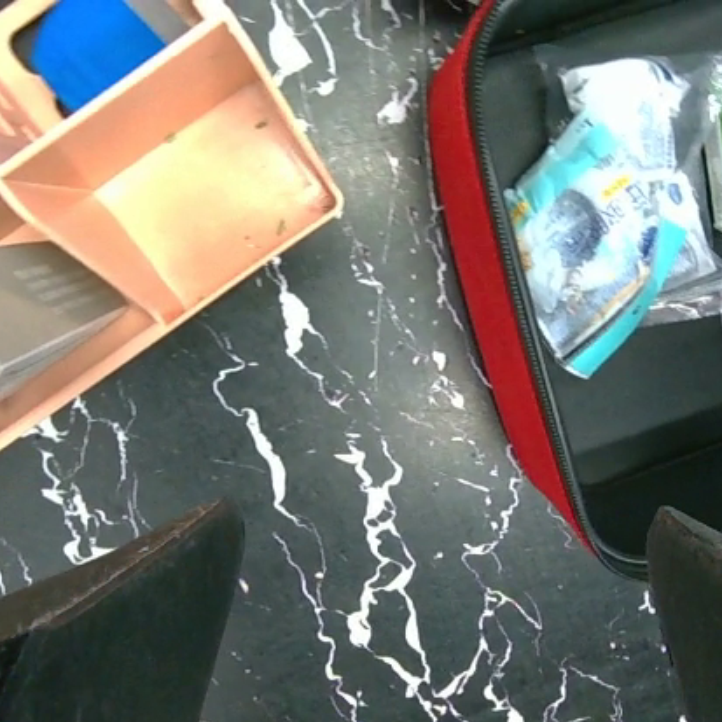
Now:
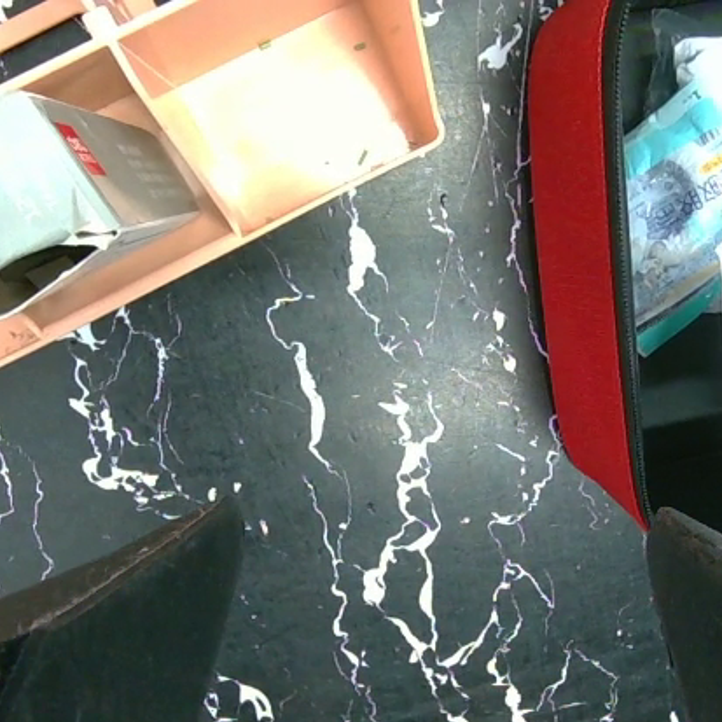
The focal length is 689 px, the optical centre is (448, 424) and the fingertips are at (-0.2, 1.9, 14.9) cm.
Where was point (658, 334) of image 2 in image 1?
[594, 355]
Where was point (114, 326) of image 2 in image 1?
[72, 417]
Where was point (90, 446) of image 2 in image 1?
[68, 530]
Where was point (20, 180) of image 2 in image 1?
out of view
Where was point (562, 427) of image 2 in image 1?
[518, 454]
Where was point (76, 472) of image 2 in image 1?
[59, 556]
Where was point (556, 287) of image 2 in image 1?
[483, 322]
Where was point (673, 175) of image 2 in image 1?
[579, 203]
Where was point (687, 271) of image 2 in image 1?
[608, 293]
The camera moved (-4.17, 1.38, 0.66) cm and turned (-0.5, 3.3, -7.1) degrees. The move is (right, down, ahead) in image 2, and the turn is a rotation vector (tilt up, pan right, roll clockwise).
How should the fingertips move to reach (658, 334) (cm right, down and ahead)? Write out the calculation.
Same point in image 1: (594, 355)
Lens distortion: small
Without the rotation = (594, 355) rotated by (0.5, -3.3, 7.1) degrees = (561, 366)
Parallax in x = 561 - 658 = -97 px
Pixels from centre = 561 - 448 = 113 px
Depth = (focal length · move right - pixels from centre · move ahead) / parallax = (689 · (-4.17) - 113 · 0.66) / (-97) = (-2873.13 - 74.58) / (-97) = -2947.71 / (-97) = 30.4 cm
Right of the camera = (x - centre x) · depth / focal length = (658 - 448) · 30.4 / 689 = 9.3 cm
Down from the camera = (y - centre y) · depth / focal length = (334 - 424) · 30.4 / 689 = -4.0 cm
From the fingertips = (right, down, depth) - fingertips = (9.3, -4.0, 30.4) - (-0.2, 1.9, 14.9) = (9.5, -5.9, 15.5) cm
Would the fingertips close on that exact spot? no
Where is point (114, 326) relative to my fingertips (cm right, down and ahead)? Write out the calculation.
Same point in image 1: (72, 417)
Lens distortion: small
Without the rotation = (72, 417) rotated by (0.5, -3.3, 7.1) degrees = (23, 360)
Parallax in x = 23 - 114 = -91 px
Pixels from centre = 23 - 448 = -425 px
Depth = (focal length · move right - pixels from centre · move ahead) / parallax = (689 · (-4.17) - (-425) · 0.66) / (-91) = (-2873.13 - (-280.5)) / (-91) = -2592.63 / (-91) = 28.5 cm
Right of the camera ≈ -14.0 cm
Down from the camera ≈ -4.1 cm
From the fingertips = (right, down, depth) - fingertips = (-14.0, -4.1, 28.5) - (-0.2, 1.9, 14.9) = (-13.8, -6.0, 13.6) cm
Would the fingertips close on that exact spot? no
